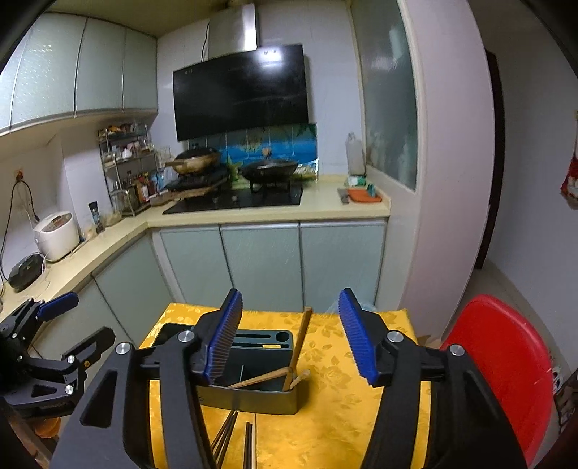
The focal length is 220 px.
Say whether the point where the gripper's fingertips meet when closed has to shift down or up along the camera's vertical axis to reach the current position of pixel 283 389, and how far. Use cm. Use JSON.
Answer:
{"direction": "down", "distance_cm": 16.0}

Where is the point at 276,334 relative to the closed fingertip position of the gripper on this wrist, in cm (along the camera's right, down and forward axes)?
(-1.7, 9.5, 15.5)

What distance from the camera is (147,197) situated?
4.033 feet

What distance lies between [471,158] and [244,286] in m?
1.136

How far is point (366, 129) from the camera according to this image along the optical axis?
1.151m

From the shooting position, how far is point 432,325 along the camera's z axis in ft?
2.597

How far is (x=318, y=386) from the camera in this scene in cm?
34.8

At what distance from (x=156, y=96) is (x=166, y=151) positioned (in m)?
0.454

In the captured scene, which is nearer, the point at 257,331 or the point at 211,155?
the point at 257,331

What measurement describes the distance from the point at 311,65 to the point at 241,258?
1.213 meters

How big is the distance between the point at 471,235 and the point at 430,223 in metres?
0.209

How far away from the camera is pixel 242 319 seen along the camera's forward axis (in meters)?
0.523

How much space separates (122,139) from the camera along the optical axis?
3.391ft

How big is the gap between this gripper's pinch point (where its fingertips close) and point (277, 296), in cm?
102.5

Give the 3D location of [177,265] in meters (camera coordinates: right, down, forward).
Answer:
(-0.605, 0.145, 1.108)

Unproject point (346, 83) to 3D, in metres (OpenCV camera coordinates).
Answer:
(0.360, -0.955, 1.087)

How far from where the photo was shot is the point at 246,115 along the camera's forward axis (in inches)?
44.25

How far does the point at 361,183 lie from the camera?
47.46 inches

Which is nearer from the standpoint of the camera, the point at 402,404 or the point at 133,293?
the point at 402,404

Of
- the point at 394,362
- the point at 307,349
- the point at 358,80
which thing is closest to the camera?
the point at 394,362

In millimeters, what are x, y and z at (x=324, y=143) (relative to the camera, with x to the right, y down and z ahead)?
(225, -593, 1279)

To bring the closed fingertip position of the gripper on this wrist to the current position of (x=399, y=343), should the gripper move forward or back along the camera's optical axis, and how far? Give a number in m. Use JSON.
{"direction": "back", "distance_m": 0.060}

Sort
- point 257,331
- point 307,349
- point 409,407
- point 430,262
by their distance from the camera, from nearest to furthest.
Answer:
point 409,407 → point 257,331 → point 307,349 → point 430,262

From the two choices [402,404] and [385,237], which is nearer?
[402,404]

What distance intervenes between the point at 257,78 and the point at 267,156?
0.496 m

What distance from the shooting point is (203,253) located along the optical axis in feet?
3.442

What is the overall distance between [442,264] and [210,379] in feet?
2.726
